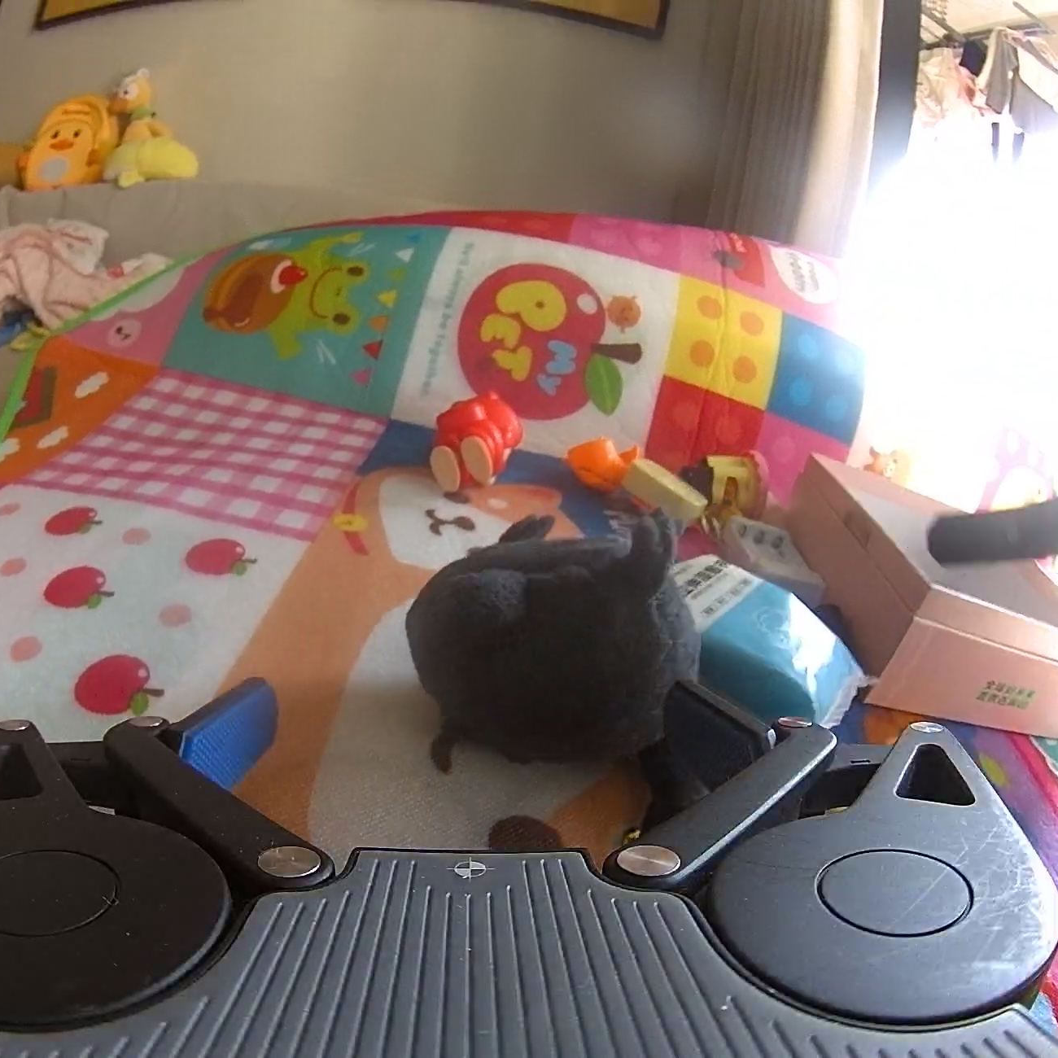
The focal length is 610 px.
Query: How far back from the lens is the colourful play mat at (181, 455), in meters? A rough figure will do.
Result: 0.35 meters
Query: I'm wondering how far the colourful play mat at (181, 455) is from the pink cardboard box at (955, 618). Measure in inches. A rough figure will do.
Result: 17 inches
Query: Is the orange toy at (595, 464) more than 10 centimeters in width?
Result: Nope
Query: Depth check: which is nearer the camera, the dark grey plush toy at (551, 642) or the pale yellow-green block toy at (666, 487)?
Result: The dark grey plush toy
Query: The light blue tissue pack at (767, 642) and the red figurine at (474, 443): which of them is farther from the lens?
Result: The red figurine
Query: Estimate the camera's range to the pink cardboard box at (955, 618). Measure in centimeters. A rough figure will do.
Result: 21 centimeters
